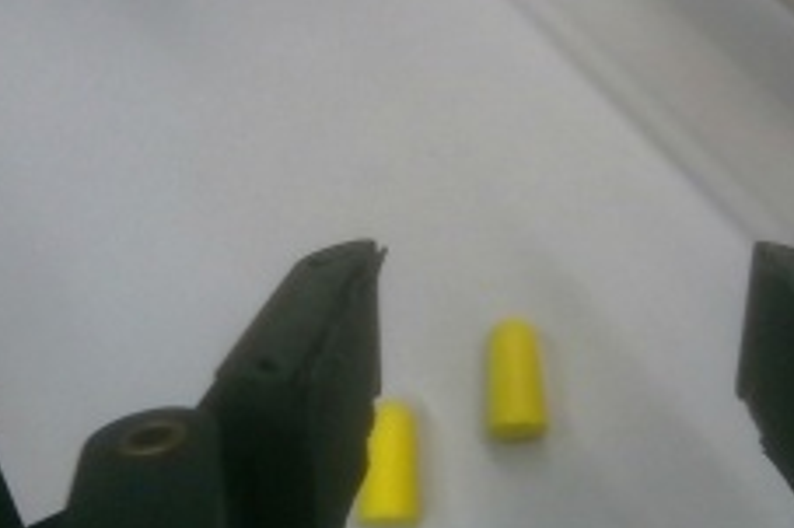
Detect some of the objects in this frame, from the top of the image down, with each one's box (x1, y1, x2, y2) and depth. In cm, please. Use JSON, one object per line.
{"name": "yellow plastic object", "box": [486, 318, 546, 441], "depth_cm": 15.7}
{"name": "yellow plastic object", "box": [357, 399, 420, 528], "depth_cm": 15.0}

